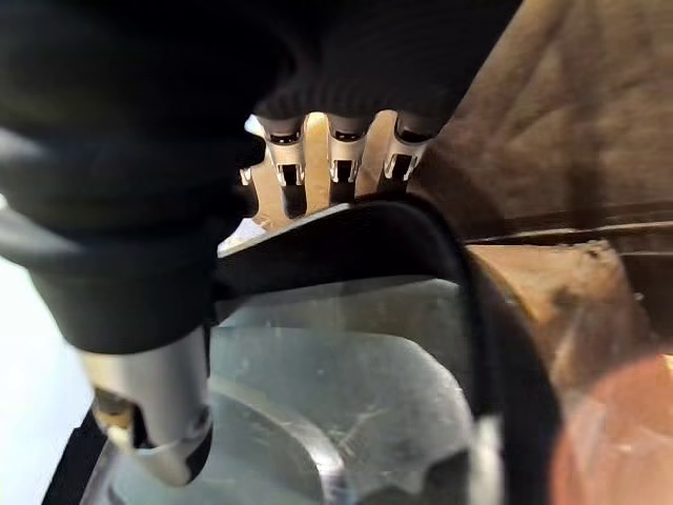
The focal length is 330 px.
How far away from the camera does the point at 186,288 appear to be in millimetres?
61

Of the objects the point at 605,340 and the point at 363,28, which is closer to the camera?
the point at 363,28

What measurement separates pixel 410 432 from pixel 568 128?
127 millimetres

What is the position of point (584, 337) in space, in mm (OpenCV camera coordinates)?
(84, 22, 107)

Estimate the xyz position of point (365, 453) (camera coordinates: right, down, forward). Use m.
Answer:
(0.015, 0.063, 0.113)

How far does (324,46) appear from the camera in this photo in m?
0.07

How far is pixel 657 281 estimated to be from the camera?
0.12 metres

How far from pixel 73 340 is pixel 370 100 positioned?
8.7cm

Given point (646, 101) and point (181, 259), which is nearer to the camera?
point (181, 259)

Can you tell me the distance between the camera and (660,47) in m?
0.10

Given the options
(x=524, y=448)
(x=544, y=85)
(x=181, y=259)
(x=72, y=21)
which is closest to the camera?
(x=72, y=21)

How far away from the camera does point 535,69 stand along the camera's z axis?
121 millimetres

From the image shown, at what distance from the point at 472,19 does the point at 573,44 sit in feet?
0.26

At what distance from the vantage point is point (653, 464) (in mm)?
102

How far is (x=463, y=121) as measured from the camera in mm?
149

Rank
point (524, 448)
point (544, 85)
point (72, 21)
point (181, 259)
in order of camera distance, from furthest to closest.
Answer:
1. point (544, 85)
2. point (524, 448)
3. point (181, 259)
4. point (72, 21)

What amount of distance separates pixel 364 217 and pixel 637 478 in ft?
0.40

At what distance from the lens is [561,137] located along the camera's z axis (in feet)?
0.43

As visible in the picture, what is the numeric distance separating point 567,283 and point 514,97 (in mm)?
75

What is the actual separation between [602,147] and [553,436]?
0.344 feet

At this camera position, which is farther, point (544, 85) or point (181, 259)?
point (544, 85)

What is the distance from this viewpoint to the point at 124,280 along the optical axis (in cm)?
5.4

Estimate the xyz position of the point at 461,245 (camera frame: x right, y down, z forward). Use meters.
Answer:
(0.043, -0.007, 0.102)
